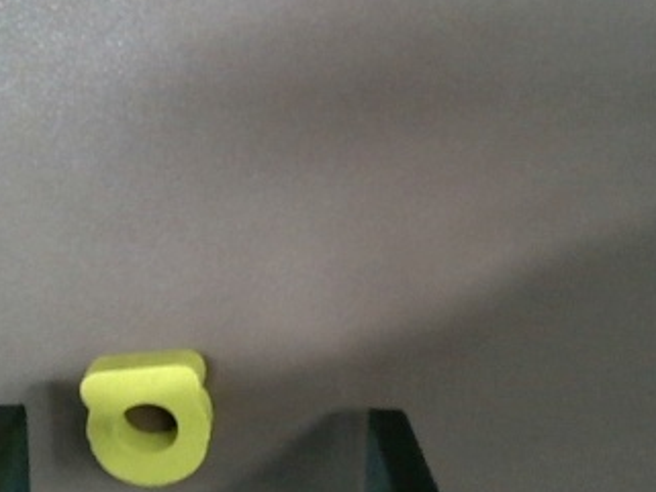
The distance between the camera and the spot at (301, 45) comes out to 146 mm.
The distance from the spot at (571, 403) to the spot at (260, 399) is 61 mm.
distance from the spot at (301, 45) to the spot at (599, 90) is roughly 56 mm
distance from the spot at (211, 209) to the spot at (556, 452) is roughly 84 mm
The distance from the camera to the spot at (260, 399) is 163 mm.
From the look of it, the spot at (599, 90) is 149 mm from the camera.
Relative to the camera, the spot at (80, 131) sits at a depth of 149 mm.
